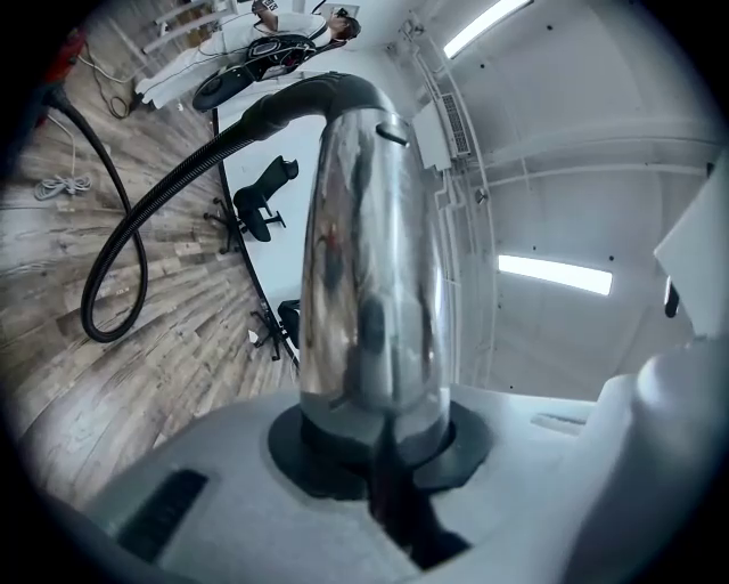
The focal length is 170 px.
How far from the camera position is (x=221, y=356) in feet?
3.309

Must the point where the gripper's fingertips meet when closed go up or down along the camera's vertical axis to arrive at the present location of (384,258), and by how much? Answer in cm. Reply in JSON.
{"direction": "up", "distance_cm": 6.4}

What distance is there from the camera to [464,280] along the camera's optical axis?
2791 mm

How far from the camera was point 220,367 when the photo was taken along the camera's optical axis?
36.99 inches

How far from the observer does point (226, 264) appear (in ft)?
4.915

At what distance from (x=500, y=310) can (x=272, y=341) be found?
3.939 m

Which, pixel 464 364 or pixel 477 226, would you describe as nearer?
pixel 477 226

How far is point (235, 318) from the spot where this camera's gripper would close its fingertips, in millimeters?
1847

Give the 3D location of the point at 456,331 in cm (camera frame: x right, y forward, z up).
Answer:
(155.1, 287.5, -81.1)

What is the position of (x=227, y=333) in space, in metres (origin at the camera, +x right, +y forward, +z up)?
(-1.209, 1.190, -0.400)

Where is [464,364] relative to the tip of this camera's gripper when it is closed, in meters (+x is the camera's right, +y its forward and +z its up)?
(2.154, 3.383, -1.744)

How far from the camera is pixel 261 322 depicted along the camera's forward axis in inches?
77.28

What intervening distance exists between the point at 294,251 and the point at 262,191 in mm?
861

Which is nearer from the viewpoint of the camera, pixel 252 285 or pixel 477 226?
pixel 252 285

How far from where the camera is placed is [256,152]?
1696 mm

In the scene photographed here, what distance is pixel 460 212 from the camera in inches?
92.86

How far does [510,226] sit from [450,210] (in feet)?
3.238

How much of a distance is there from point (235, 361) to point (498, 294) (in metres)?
3.949

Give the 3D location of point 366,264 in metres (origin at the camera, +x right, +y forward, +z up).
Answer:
(-0.001, 0.062, 0.008)

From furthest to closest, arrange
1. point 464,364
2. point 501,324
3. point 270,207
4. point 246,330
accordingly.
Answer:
point 464,364 → point 501,324 → point 270,207 → point 246,330

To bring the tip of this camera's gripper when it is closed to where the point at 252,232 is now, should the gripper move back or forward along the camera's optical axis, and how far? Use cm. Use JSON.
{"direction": "forward", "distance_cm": 147.6}

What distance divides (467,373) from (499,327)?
1.433m

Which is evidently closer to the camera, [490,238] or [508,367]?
[490,238]

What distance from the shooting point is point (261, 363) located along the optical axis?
1572 mm

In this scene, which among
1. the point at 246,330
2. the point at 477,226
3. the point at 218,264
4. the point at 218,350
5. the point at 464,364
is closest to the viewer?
the point at 218,350

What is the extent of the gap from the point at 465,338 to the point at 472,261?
62.79 inches

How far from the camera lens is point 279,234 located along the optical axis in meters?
2.079
